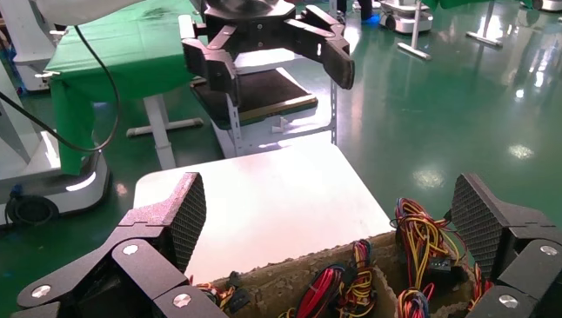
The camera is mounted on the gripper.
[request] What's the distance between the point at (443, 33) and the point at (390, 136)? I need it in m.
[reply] 2.54 m.
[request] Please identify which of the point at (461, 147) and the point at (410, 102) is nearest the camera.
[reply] The point at (461, 147).
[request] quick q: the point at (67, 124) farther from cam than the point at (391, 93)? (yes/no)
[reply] No.
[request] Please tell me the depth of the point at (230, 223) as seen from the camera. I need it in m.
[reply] 0.88 m.
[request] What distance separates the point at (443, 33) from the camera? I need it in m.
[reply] 4.25 m.
